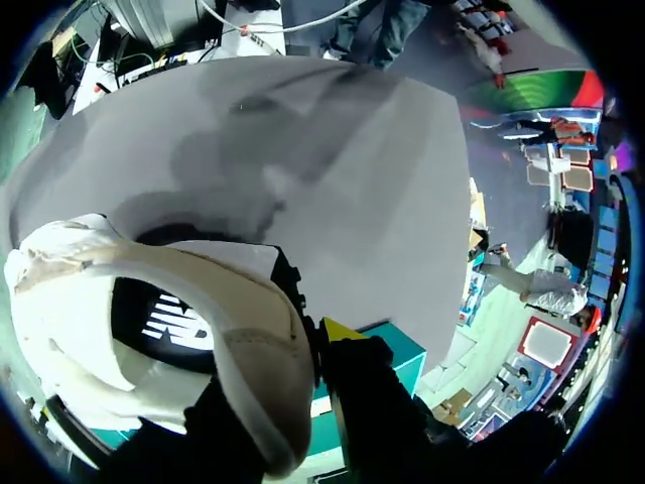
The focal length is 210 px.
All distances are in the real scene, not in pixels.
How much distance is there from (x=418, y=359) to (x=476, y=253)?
1468 mm

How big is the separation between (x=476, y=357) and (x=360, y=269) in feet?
12.877

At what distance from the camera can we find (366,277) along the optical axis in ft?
1.409

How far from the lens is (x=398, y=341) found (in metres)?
0.399

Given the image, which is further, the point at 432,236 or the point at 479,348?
the point at 479,348

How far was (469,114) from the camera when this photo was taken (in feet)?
4.507

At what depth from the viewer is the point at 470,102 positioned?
4.473 feet

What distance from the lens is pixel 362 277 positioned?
427 mm

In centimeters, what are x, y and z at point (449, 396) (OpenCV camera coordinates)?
(254.3, 292.8, 259.8)

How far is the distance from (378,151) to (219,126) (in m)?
0.304

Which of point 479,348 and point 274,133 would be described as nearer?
point 274,133

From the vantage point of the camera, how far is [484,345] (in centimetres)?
249.5

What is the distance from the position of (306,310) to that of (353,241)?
16.0 centimetres

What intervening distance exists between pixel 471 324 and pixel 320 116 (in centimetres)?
204.5

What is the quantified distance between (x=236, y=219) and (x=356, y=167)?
0.235 meters

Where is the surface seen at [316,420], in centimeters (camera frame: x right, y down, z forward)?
(0.5, 50.9, 44.6)

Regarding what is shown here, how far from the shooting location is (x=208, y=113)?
28.1 centimetres

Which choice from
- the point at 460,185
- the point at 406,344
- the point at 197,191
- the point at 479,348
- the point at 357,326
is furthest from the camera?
the point at 479,348

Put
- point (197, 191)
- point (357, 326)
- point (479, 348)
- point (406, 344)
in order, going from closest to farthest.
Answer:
point (197, 191), point (406, 344), point (357, 326), point (479, 348)

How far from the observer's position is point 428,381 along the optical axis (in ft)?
3.866

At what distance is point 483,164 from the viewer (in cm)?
153.2

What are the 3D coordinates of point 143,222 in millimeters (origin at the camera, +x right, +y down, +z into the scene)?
(-292, -33, 276)

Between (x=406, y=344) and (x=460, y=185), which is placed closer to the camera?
(x=406, y=344)
